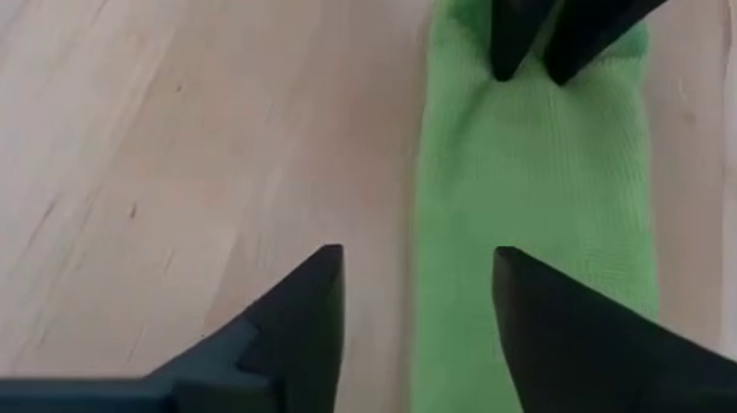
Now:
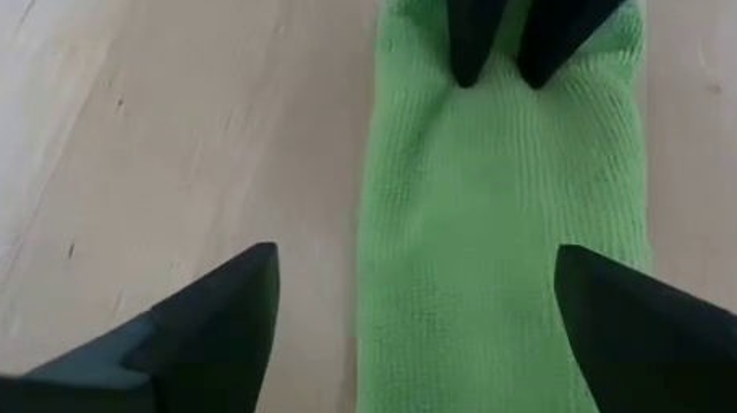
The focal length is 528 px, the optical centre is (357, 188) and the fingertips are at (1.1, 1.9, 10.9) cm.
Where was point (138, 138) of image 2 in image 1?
[193, 121]
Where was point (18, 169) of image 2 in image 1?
[90, 140]
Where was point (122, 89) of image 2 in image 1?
[181, 78]
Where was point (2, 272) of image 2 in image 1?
[75, 229]
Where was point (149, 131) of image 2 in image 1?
[203, 116]
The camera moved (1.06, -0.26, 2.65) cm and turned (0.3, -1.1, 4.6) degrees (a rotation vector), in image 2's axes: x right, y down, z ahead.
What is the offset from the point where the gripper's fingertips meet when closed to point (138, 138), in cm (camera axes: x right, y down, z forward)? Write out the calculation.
In image 1: (193, 121)
Lens distortion: small
With the camera's turn undone = (193, 121) rotated by (-0.3, 1.1, -4.6) degrees = (199, 137)
Disparity in x = 199 - 138 = 61 px
Pixels from centre = 199 - 357 = -158 px
Depth = (focal length × move right - pixels from centre × move ahead) / disparity = (528 × 1.06 - (-158) × 2.65) / 61 = (559.68 - (-418.7)) / 61 = 978.38 / 61 = 16.0 cm
Right of the camera = (x - centre x) × depth / focal length = (138 - 357) × 16.0 / 528 = -6.6 cm
Down from the camera = (y - centre y) × depth / focal length = (138 - 188) × 16.0 / 528 = -1.5 cm
From the fingertips = (right, down, depth) - fingertips = (-6.6, -1.5, 16.0) - (1.1, 1.9, 10.9) = (-7.7, -3.4, 5.1) cm
If I closed now, would that point be between the fingertips? no
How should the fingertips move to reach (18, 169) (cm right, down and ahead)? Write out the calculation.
In image 1: (90, 140)
Lens distortion: small
With the camera's turn undone = (90, 140) rotated by (-0.3, 1.1, -4.6) degrees = (100, 164)
Disparity in x = 100 - 18 = 82 px
Pixels from centre = 100 - 357 = -257 px
Depth = (focal length × move right - pixels from centre × move ahead) / disparity = (528 × 1.06 - (-257) × 2.65) / 82 = (559.68 - (-681.05)) / 82 = 1240.73 / 82 = 15.1 cm
Right of the camera = (x - centre x) × depth / focal length = (18 - 357) × 15.1 / 528 = -9.7 cm
Down from the camera = (y - centre y) × depth / focal length = (169 - 188) × 15.1 / 528 = -0.5 cm
From the fingertips = (right, down, depth) - fingertips = (-9.7, -0.5, 15.1) - (1.1, 1.9, 10.9) = (-10.8, -2.4, 4.2) cm
If I closed now, would that point be between the fingertips? no
